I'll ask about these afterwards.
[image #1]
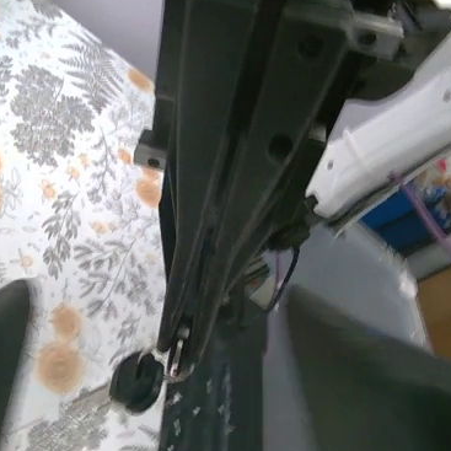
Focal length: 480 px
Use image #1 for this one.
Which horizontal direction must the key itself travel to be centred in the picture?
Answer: right
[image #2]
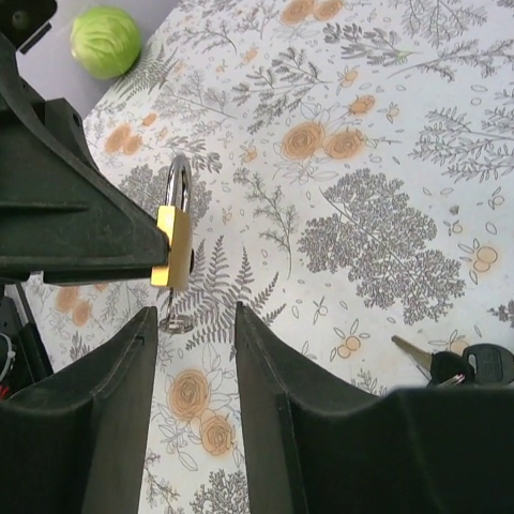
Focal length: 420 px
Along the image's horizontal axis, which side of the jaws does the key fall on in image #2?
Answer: right
